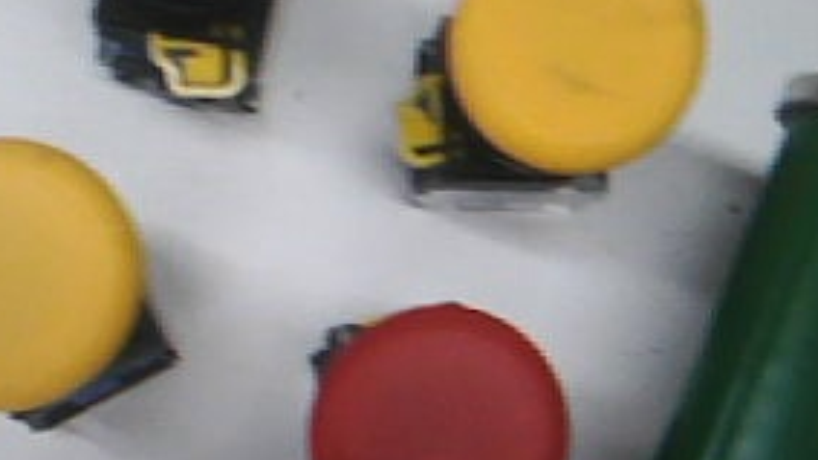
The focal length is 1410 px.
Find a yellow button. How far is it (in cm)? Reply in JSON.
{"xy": [579, 24], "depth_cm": 20.7}
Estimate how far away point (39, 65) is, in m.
0.273
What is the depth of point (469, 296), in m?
0.281
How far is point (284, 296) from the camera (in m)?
0.277
